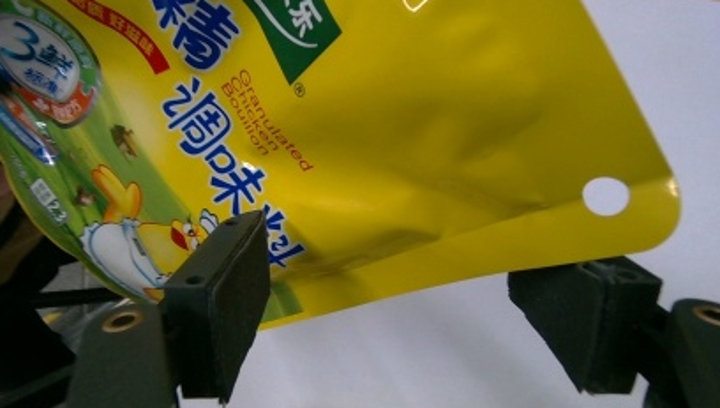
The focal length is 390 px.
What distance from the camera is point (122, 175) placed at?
0.141 m

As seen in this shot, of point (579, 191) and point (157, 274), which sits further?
point (157, 274)

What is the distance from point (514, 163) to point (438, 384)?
147mm

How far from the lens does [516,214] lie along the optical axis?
0.269 ft

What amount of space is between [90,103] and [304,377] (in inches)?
7.01

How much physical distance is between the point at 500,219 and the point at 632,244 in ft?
0.079

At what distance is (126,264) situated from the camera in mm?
156

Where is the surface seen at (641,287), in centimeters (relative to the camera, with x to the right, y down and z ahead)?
(5.0, 1.5, 6.9)

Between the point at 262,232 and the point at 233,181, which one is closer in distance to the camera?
the point at 262,232

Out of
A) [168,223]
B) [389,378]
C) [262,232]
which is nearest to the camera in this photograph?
[262,232]

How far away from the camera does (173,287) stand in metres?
0.066

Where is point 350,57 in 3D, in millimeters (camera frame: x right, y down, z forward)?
(-3, -39, 102)

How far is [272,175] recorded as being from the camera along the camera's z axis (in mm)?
127

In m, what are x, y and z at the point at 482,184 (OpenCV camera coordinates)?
(0.028, -0.004, 0.087)

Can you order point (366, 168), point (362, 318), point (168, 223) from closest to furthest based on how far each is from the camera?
1. point (366, 168)
2. point (168, 223)
3. point (362, 318)

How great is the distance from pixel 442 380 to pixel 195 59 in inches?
7.32

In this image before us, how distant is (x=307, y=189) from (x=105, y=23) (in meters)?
0.081

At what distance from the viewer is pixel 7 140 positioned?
0.467ft

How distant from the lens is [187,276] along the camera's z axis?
0.069 metres

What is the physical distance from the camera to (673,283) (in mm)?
192

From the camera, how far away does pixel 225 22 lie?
0.363 feet

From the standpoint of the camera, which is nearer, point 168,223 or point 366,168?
point 366,168

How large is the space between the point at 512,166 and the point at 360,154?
0.141ft
